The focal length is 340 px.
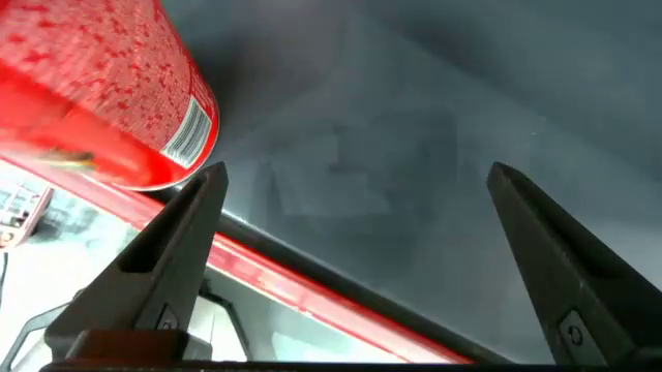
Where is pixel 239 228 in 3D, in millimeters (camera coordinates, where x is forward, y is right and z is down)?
(170, -46, 21)

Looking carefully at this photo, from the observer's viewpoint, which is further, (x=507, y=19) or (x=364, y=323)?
(x=507, y=19)

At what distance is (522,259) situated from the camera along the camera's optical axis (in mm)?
106

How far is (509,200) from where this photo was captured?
11.5 centimetres

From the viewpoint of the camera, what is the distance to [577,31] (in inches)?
8.86

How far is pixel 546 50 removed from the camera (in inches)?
8.61

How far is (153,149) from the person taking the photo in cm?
12.8

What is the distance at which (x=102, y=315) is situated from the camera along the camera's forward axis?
6.9 centimetres

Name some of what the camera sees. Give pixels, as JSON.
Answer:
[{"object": "can", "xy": [92, 93]}]

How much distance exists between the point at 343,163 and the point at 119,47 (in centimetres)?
11.6

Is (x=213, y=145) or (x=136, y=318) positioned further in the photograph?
(x=213, y=145)

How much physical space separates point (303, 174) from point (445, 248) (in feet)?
0.280

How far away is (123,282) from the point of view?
0.249 ft

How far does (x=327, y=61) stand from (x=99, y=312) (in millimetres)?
163

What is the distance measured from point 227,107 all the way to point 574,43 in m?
0.223

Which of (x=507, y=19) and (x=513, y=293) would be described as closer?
(x=513, y=293)

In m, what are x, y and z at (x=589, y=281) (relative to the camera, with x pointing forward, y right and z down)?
(0.077, 0.057, 0.021)

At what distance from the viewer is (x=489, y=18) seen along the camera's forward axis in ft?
0.706
